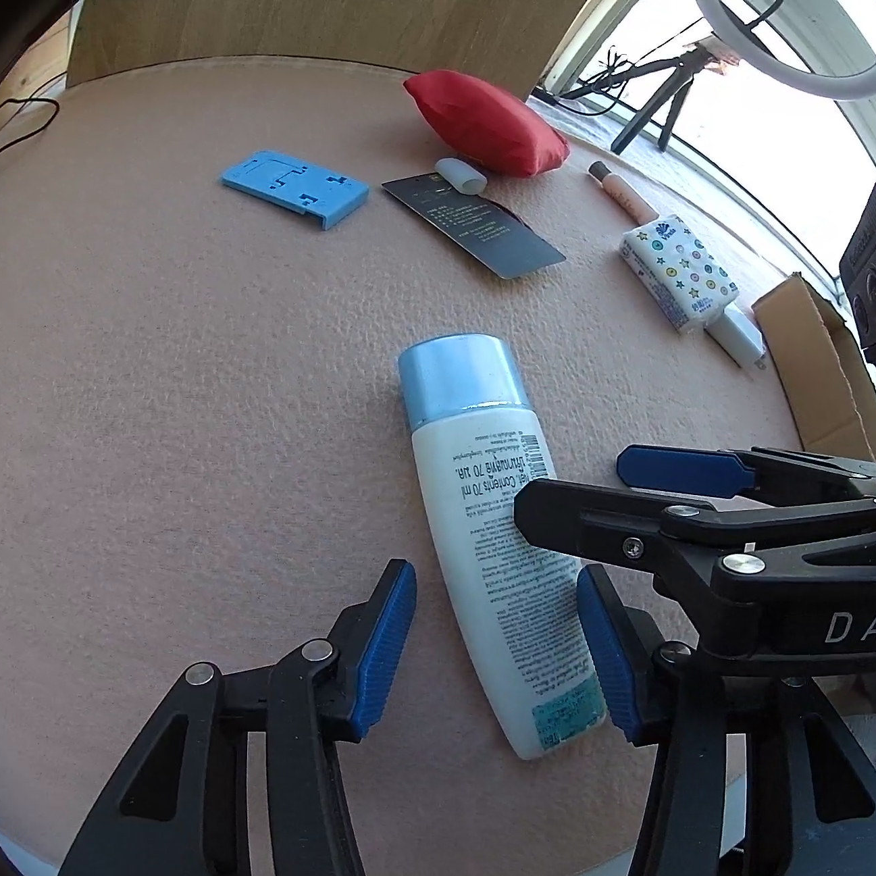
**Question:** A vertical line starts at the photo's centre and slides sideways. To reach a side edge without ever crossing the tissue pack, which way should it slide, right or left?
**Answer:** Left.

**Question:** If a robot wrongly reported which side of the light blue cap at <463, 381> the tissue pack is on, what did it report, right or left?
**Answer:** Left.

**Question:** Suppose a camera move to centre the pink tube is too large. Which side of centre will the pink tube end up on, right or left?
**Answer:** Left.

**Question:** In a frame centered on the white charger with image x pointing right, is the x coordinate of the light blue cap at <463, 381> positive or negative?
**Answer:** Negative.

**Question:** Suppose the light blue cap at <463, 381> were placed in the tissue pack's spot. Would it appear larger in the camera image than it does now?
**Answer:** No.

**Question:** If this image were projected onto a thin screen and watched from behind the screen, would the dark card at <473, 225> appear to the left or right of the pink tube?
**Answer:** Right.

